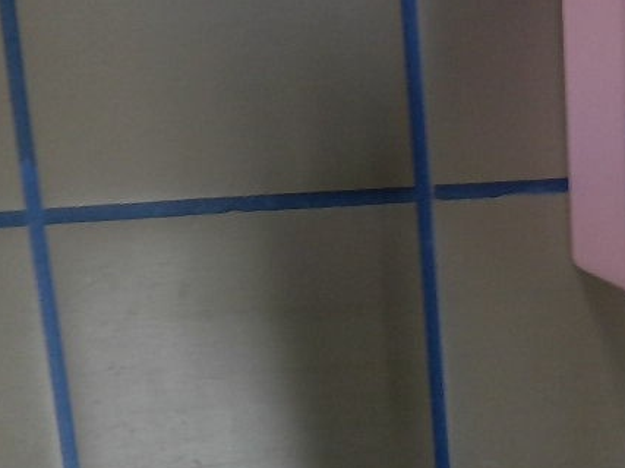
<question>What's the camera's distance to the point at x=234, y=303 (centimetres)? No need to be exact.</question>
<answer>43 cm</answer>
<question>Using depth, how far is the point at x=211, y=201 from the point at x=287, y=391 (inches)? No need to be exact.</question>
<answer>5 in</answer>
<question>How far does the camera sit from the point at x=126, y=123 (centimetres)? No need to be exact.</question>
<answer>42 cm</answer>
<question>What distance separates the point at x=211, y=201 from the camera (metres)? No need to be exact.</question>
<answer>0.43 m</answer>
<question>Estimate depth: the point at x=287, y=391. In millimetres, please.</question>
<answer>439 mm</answer>
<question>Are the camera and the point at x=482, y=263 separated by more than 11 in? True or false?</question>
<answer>true</answer>
